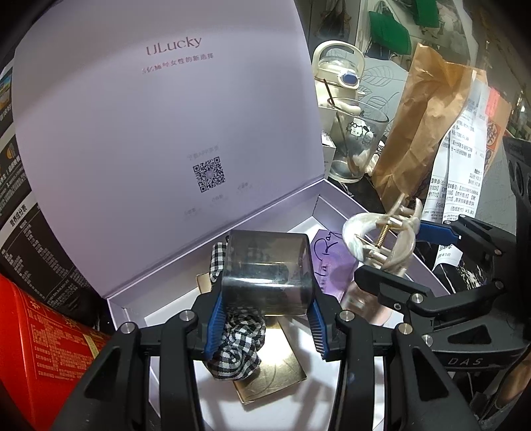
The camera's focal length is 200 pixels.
the smoky translucent cube grip opening - 4.6 cm.
farther from lens, the open lavender gift box or the smoky translucent cube - The open lavender gift box.
